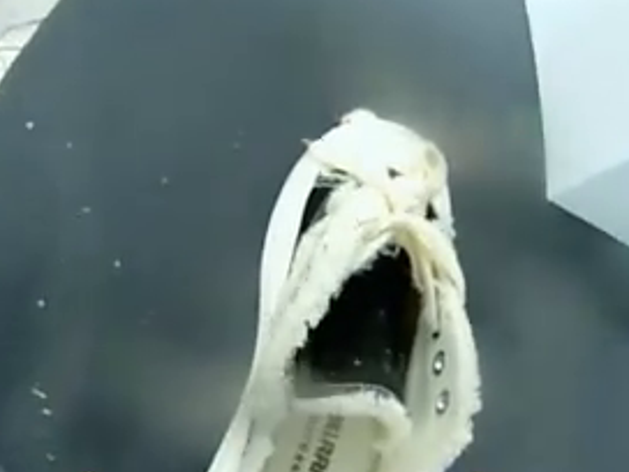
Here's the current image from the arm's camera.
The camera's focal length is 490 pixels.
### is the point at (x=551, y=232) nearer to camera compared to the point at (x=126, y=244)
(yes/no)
no

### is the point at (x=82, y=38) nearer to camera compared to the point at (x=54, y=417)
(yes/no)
no

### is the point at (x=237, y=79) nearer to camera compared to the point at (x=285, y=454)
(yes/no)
no

